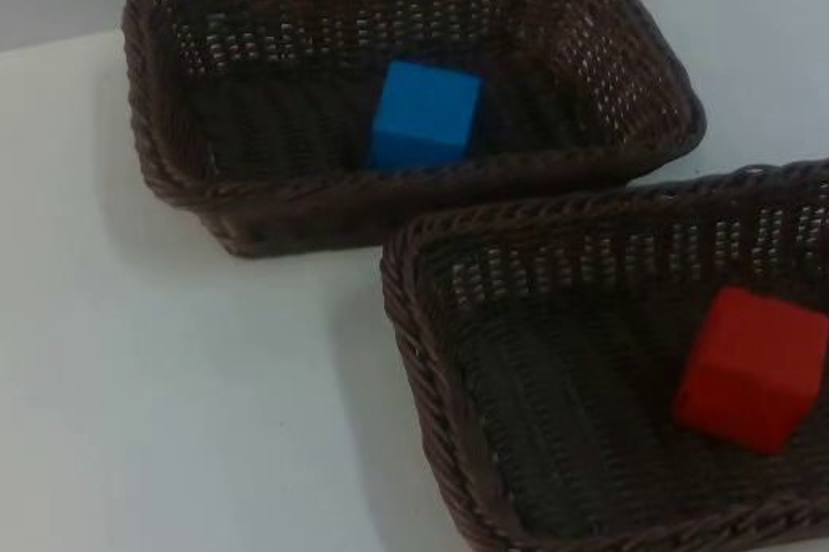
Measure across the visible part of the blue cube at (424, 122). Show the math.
Physical span ≈ 5.1 cm
Endpoints: (375, 113), (472, 131)
Span in pixels = √((472 - 375)² + (131 - 113)²) = 99 px
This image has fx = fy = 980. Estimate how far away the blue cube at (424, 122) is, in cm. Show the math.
Distance from the camera = focal length × physical span / span in pixels = 980 × 5.1 / 99 = 50.5 cm
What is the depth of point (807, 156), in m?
0.601
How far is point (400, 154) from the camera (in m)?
0.513
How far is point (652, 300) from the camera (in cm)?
51.0
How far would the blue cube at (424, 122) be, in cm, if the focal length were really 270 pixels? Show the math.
Distance from the camera = focal length × physical span / span in pixels = 270 × 5.1 / 99 = 13.9 cm
